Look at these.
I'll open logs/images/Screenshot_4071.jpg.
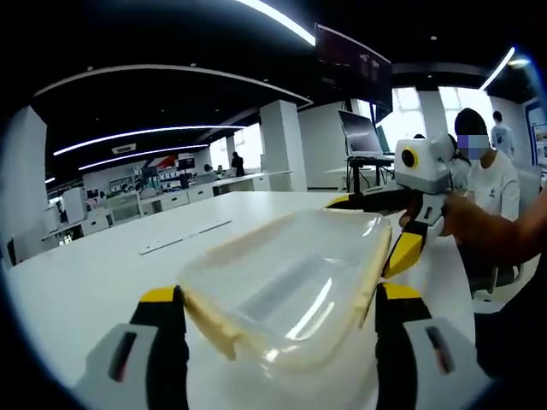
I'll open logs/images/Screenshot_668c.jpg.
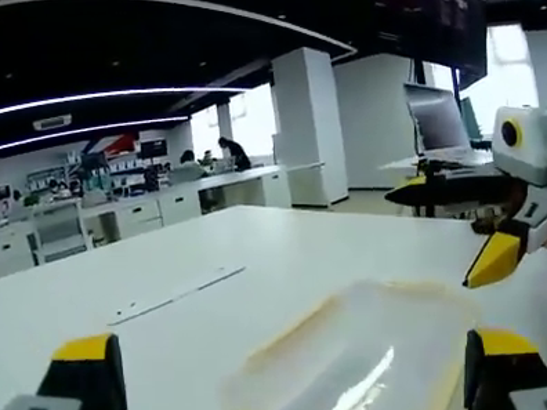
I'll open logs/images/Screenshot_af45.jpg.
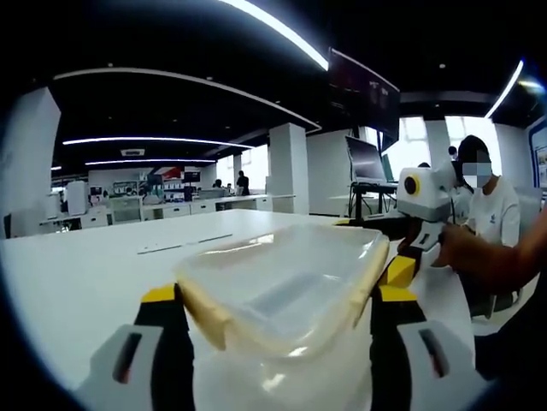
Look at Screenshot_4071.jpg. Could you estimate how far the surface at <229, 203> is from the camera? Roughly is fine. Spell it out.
eight hundred thirty-one millimetres
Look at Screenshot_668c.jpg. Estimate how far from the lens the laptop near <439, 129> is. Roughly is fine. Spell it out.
seven hundred ninety-four millimetres
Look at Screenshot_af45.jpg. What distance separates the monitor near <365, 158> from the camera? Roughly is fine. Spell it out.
eight hundred fifty millimetres
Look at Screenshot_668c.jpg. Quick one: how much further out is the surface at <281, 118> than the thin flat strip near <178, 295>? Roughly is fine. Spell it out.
four thousand one hundred eight millimetres
